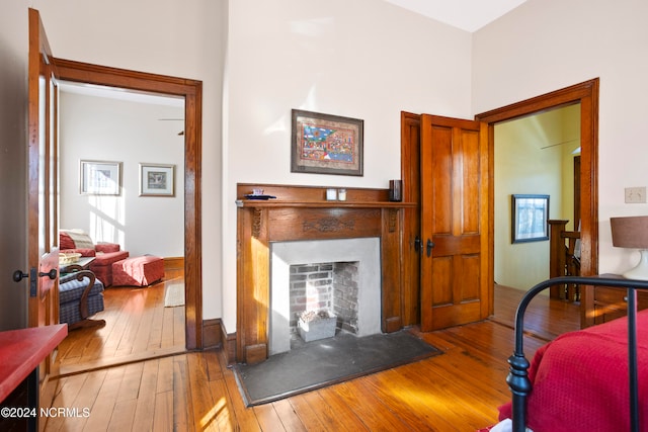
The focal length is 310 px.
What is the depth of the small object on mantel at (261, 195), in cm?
246.1
